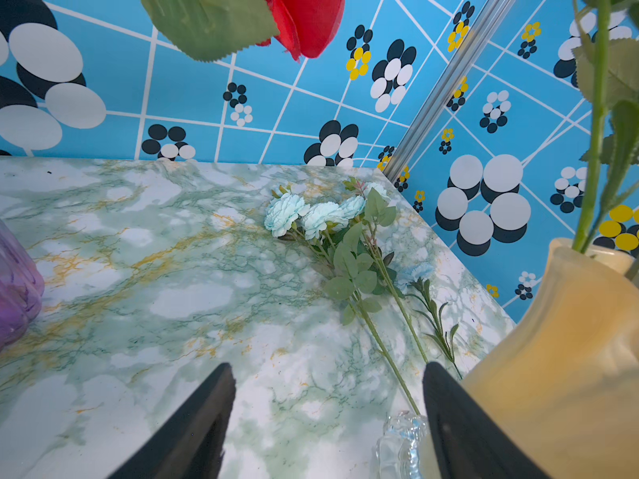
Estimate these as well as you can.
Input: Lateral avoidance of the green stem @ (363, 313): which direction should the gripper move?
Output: Left
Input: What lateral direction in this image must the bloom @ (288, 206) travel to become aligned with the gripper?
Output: Right
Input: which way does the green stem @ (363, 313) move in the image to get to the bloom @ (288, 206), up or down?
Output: Up
